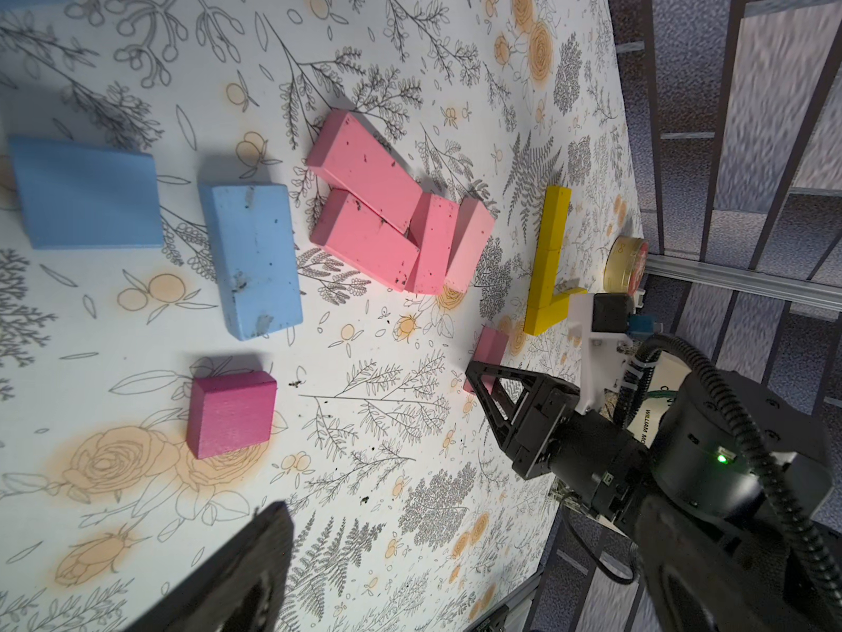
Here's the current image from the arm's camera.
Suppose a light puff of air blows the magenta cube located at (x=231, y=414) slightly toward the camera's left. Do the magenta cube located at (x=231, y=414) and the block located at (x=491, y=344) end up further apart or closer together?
Further apart.

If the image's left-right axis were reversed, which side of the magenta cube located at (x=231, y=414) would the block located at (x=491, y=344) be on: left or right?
Left.

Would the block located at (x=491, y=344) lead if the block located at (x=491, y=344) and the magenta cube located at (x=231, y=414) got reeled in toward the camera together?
No.

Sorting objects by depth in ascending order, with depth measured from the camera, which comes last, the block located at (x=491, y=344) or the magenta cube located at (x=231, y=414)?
The block.

